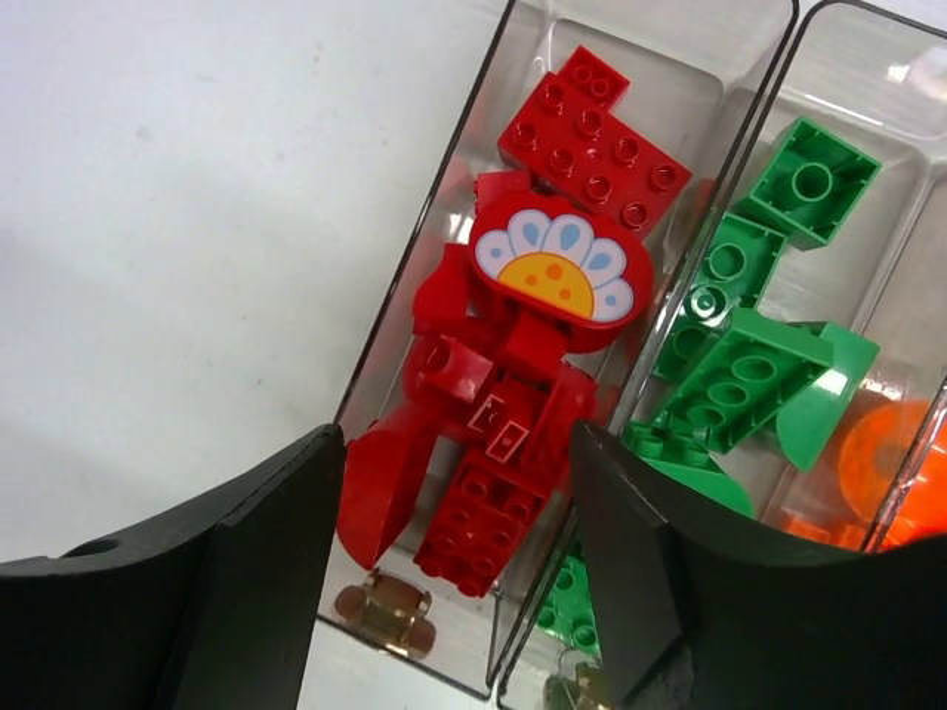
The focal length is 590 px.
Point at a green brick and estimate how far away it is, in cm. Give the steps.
Pixel: (814, 181)
Endpoints: (780, 230), (838, 138)
Apparent size = √((838 − 780)² + (230 − 138)²) = 109 px
Actual size ≈ 3.4 cm
Depth = focal length × actual size / apparent size = 590 × 3.4 / 109 = 18.4 cm
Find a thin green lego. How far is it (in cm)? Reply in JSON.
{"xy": [678, 457], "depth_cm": 19.5}
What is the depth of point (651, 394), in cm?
21.8
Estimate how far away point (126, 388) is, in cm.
25.3
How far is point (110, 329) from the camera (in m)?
0.252
